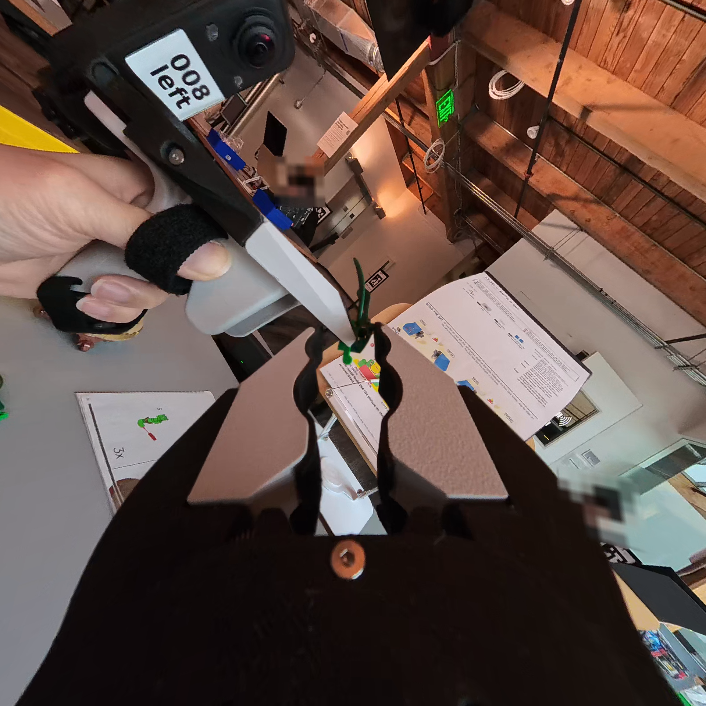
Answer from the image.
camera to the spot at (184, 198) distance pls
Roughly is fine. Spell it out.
Thirteen centimetres

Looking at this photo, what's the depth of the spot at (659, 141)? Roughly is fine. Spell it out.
Two hundred twenty-five centimetres

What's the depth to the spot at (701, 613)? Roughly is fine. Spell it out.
One hundred ten centimetres

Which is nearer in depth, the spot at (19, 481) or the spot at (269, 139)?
The spot at (19, 481)

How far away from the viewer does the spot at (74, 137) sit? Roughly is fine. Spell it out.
Sixteen centimetres

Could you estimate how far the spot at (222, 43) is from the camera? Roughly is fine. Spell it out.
Fourteen centimetres

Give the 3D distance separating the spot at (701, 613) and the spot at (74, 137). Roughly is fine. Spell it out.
Two hundred four centimetres

